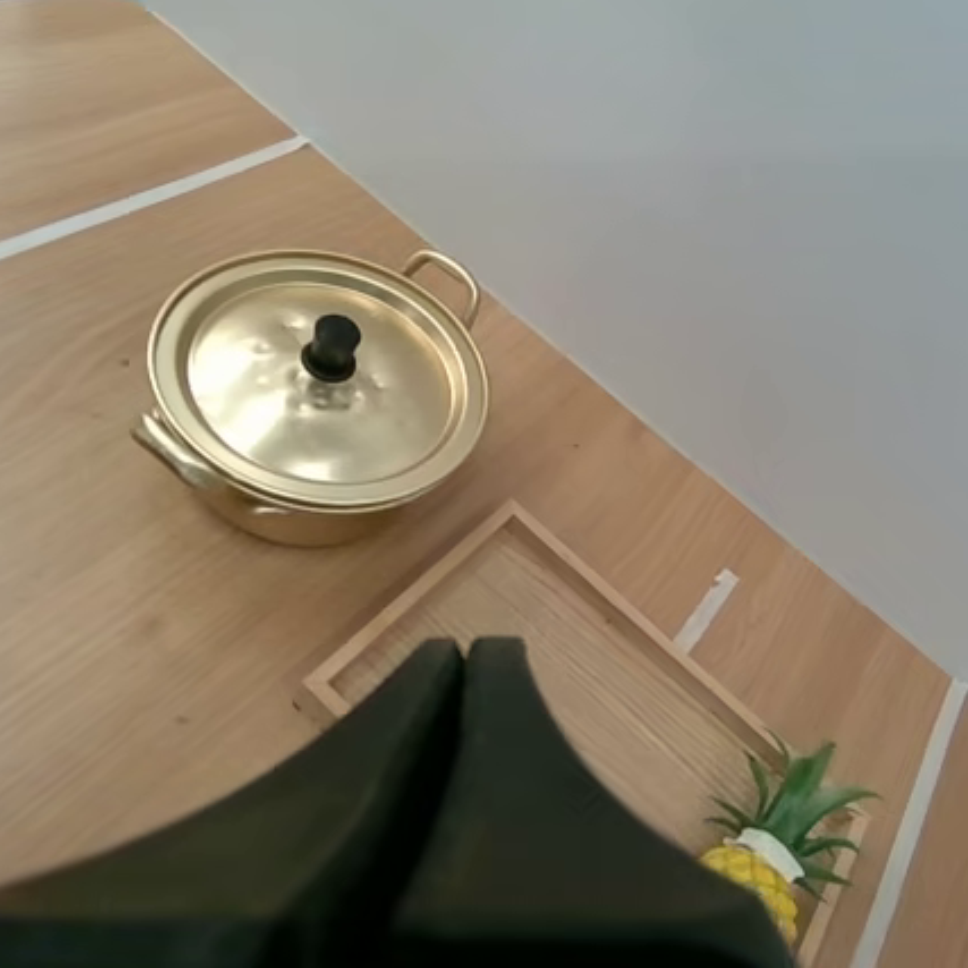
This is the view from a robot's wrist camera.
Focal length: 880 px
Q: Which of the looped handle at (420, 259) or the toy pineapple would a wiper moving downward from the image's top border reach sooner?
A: the looped handle
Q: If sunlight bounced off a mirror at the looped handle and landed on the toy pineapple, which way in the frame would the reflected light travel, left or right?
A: right
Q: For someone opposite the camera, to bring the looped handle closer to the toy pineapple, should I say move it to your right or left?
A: left
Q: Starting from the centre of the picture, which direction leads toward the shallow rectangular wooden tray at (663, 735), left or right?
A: right
